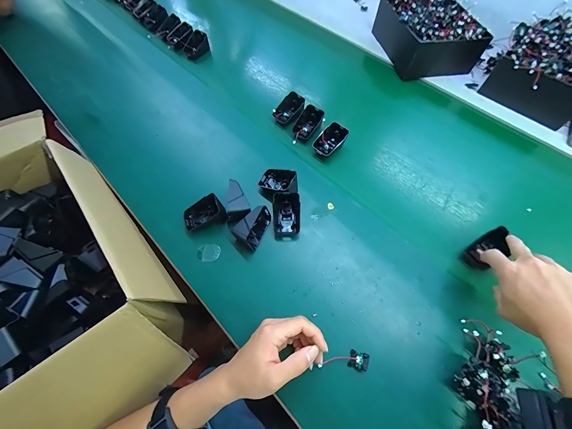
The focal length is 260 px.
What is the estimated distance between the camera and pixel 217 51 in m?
1.275

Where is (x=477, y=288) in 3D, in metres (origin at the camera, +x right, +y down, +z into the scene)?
(0.292, 0.113, 0.392)

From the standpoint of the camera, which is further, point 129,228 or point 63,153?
point 129,228

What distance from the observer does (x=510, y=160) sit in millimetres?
722

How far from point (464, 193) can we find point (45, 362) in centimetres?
66.0

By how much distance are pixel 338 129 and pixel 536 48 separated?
45.4cm

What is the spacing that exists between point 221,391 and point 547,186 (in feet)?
3.048

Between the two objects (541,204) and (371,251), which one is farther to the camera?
(541,204)

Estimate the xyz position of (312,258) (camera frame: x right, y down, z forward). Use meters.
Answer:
(0.042, 0.071, 0.413)

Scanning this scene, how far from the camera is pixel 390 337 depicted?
1.171ft

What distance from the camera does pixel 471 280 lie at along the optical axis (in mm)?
399

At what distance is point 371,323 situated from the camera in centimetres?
36.5

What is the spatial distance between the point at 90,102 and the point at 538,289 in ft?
5.224

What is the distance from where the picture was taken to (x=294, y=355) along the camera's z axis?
294mm

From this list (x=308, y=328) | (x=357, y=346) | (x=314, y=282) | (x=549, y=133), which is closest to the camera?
(x=308, y=328)

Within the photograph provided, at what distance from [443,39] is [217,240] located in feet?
2.157

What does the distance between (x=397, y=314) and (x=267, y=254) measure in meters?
0.212

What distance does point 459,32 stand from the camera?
0.578 m

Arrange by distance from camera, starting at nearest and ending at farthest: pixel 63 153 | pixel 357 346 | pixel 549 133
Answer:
pixel 357 346 → pixel 63 153 → pixel 549 133

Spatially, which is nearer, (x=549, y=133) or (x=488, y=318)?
(x=488, y=318)

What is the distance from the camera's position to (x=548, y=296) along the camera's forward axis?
26.6 centimetres

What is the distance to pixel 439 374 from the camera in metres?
0.333

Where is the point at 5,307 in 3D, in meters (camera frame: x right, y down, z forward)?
(-0.395, 0.131, 0.361)
